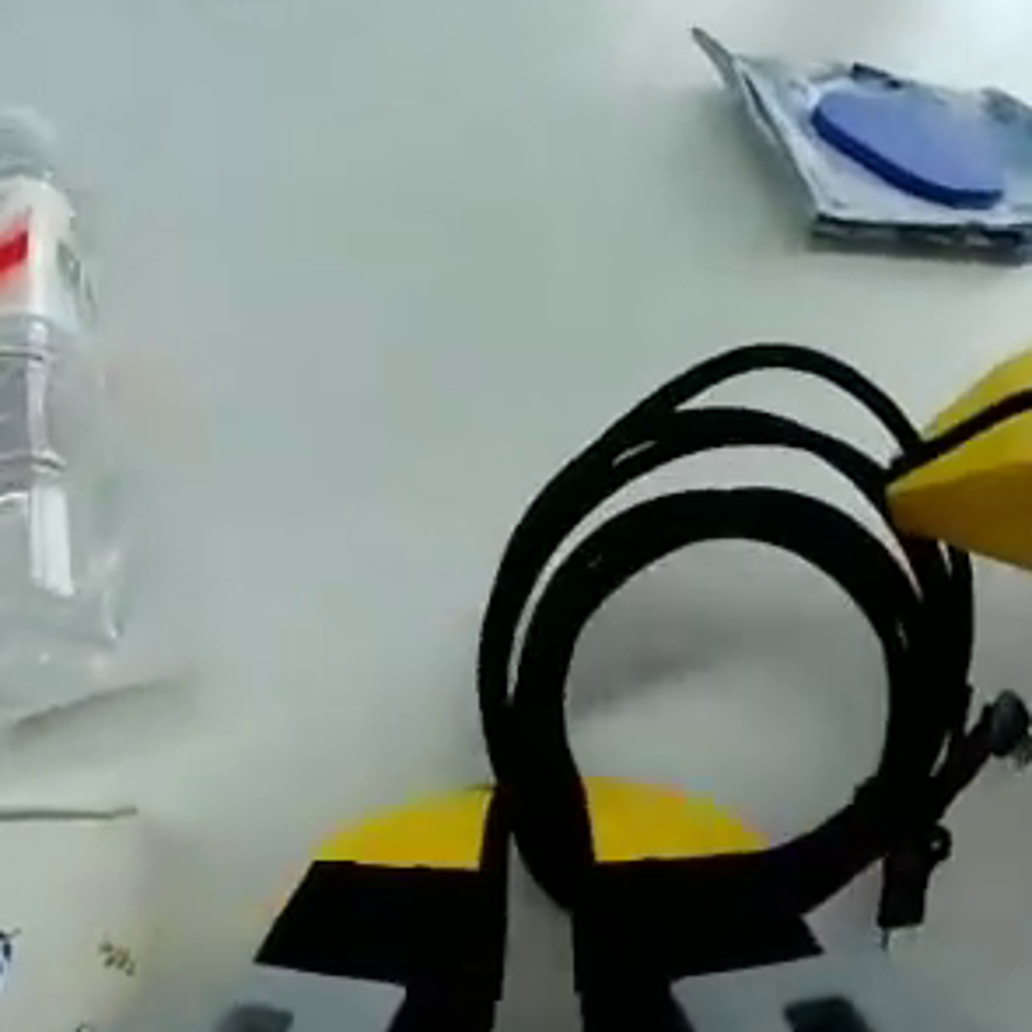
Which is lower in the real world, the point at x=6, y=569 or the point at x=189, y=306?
point at x=189, y=306
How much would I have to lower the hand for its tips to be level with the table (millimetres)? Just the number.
22
